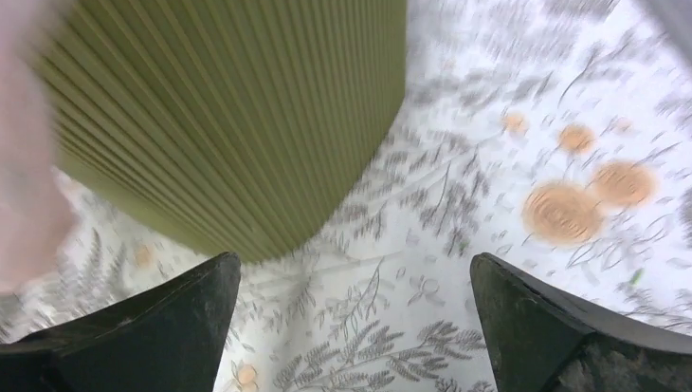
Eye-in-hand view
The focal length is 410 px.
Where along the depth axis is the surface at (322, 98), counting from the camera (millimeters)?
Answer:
187mm from the camera.
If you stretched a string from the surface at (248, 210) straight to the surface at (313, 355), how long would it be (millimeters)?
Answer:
It comes to 81mm.
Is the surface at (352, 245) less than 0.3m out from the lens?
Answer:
yep
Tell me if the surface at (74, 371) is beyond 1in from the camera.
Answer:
yep
